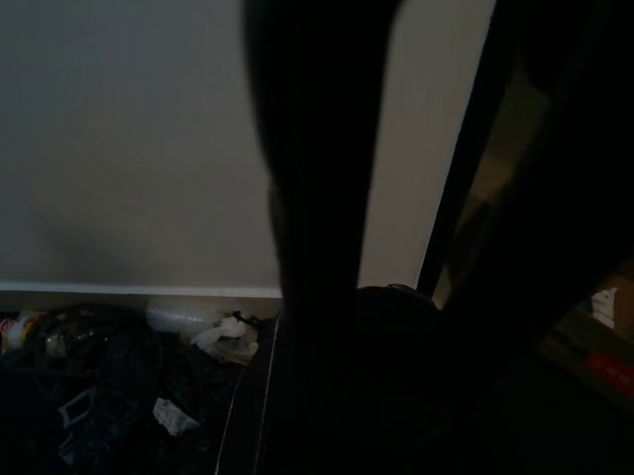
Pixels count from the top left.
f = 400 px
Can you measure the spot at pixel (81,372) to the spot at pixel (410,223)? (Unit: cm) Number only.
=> 62.7
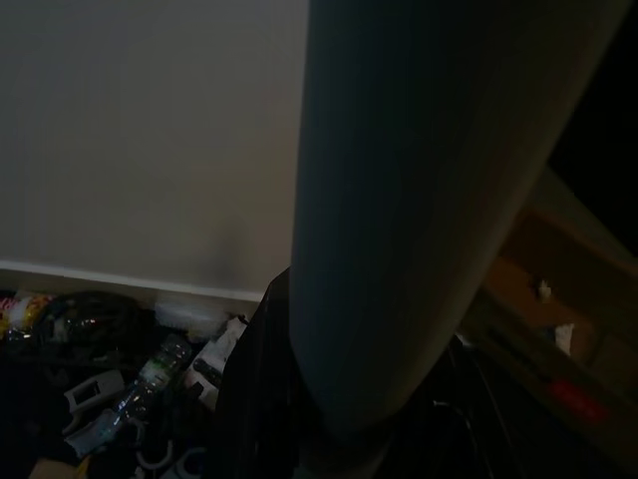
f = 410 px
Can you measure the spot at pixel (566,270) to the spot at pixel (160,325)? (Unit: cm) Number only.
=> 90.7
